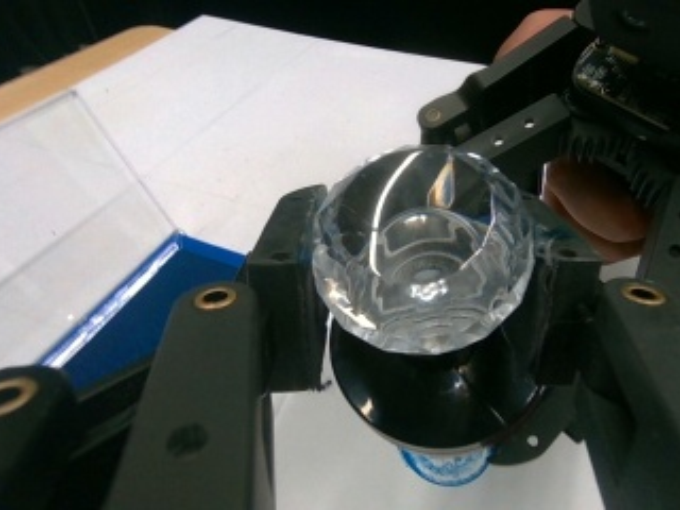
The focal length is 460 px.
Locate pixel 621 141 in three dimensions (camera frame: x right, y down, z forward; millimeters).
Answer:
(81, -33, 125)

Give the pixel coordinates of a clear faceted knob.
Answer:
(421,249)

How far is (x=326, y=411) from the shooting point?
204 mm

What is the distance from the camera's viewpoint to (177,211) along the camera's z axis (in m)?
0.306

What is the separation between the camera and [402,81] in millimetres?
434

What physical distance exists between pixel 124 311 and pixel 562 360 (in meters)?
0.205

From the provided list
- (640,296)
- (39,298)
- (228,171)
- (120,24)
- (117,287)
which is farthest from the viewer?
(120,24)

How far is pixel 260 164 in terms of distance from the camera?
0.341 m

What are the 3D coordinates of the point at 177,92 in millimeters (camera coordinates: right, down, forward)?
(-143, -144, 423)

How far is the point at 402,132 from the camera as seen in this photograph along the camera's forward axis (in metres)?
0.369

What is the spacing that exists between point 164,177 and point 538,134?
0.269 metres

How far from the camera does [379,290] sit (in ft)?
0.259

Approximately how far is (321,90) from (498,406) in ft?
1.244

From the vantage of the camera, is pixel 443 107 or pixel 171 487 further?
pixel 443 107

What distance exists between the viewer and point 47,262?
0.276 metres

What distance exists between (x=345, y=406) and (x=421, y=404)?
11.6 cm

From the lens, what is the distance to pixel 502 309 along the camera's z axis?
0.251 feet

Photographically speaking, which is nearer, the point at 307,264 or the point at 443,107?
the point at 307,264
